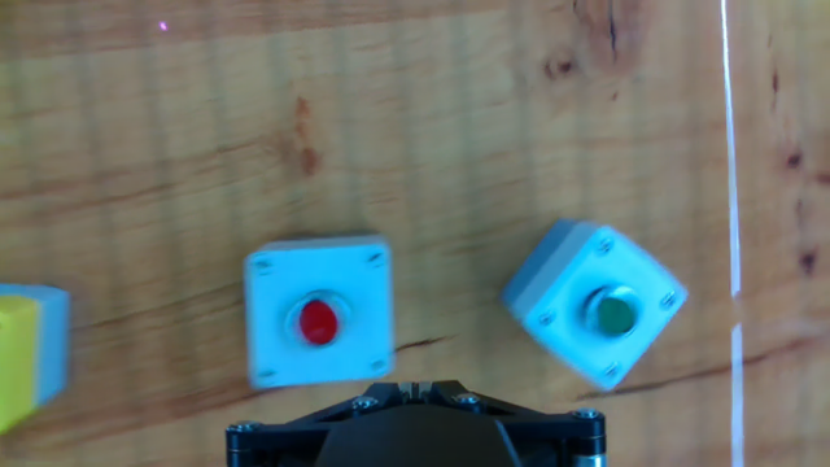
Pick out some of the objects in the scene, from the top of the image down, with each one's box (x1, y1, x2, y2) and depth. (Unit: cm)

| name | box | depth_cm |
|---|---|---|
| white box with green button | [502, 219, 687, 390] | 33.7 |
| white box with red button | [245, 235, 394, 389] | 30.6 |

